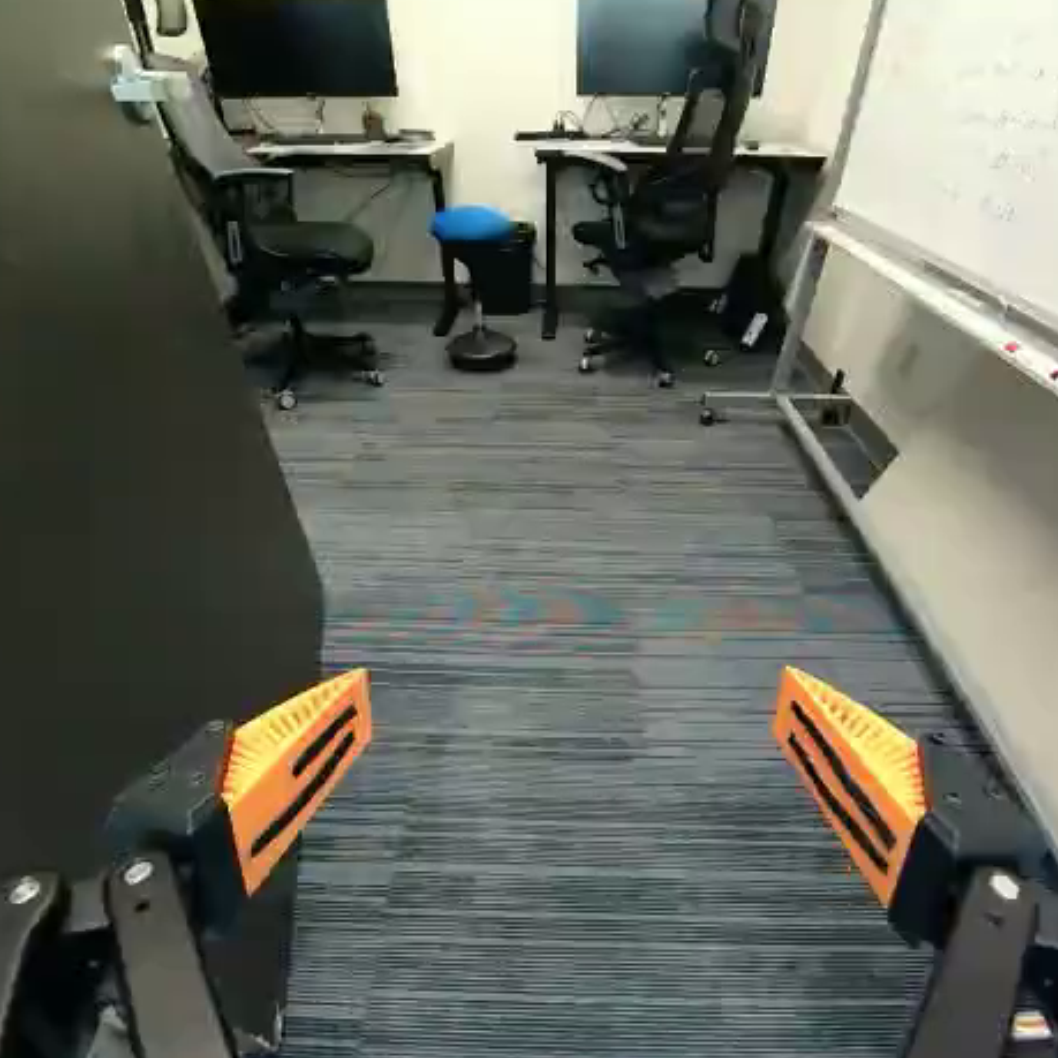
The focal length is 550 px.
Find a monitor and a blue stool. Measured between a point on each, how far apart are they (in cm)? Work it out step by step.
Monitor: at (273, 44), depth ≈ 231.9 cm
Blue stool: at (469, 229), depth ≈ 208.5 cm
Offset across the image ≈ 131.7 cm
Depth offset = 231.9 - 208.5 = 23.4 cm
Total distance = √(offset across the image² + depth offset²) = √(131.7² + 23.4²) = 133.8 cm
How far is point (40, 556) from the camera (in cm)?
42.7
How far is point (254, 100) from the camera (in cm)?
257.7
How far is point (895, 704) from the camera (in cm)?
120.2
